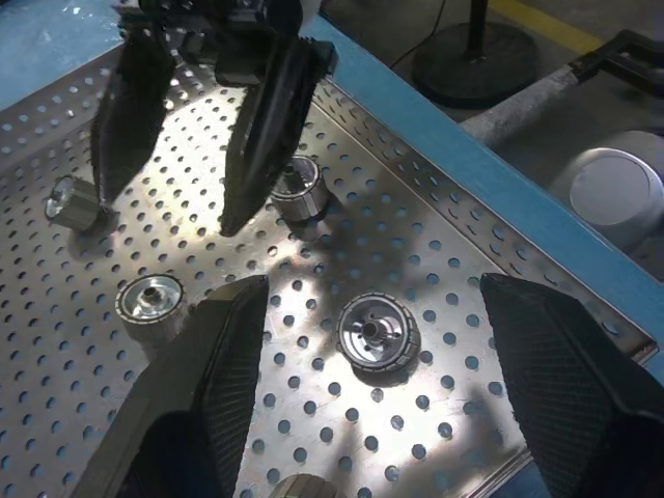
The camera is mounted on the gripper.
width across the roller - 38 millimetres
